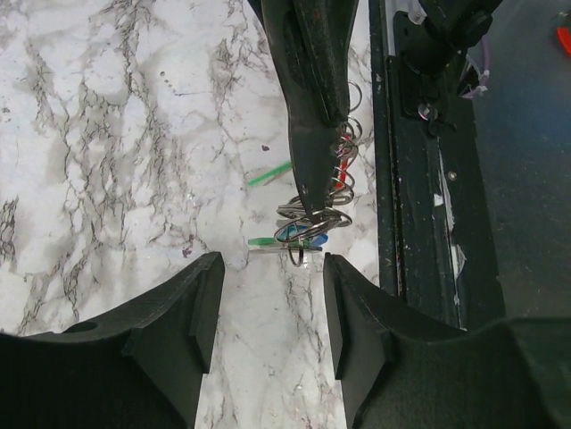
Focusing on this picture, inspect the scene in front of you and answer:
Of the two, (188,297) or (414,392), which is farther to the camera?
(188,297)

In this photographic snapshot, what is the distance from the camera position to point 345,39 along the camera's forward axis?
0.134 metres

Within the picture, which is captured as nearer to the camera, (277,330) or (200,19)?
(277,330)

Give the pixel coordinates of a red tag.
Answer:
[342,174]

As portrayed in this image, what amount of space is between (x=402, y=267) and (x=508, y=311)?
0.444 ft

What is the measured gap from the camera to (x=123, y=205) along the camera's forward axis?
1.168ft

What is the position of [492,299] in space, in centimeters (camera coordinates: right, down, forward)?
(23.9, 9.5, 40.6)

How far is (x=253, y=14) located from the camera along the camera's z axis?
0.487 meters

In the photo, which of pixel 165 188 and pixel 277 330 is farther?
pixel 165 188

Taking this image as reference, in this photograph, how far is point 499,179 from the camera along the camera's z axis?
1.553 ft

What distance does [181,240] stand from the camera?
356mm

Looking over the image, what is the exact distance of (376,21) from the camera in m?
0.537

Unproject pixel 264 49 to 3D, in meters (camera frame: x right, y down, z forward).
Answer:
(-0.032, -0.227, 0.468)

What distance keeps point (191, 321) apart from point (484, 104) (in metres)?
0.562

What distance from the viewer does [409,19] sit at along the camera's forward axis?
542 millimetres

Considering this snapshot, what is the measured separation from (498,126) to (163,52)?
47.5 cm

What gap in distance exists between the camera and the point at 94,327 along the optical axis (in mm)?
72

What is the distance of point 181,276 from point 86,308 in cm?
25.3
